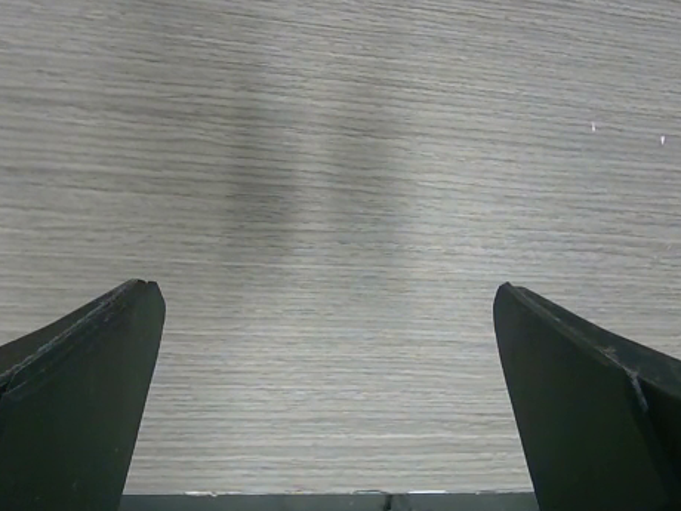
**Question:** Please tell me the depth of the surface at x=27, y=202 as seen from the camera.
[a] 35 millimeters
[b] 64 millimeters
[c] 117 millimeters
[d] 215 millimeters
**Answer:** [d]

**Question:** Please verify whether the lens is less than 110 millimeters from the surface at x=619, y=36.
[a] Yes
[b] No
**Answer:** [b]

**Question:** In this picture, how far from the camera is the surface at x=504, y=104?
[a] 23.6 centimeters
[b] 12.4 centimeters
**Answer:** [a]

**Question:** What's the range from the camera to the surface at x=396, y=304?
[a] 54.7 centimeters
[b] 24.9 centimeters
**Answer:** [b]

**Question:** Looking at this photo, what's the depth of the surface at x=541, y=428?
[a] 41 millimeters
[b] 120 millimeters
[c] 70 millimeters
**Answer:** [b]

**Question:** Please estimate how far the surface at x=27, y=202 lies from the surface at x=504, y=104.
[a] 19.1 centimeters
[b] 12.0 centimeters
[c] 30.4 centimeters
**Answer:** [a]

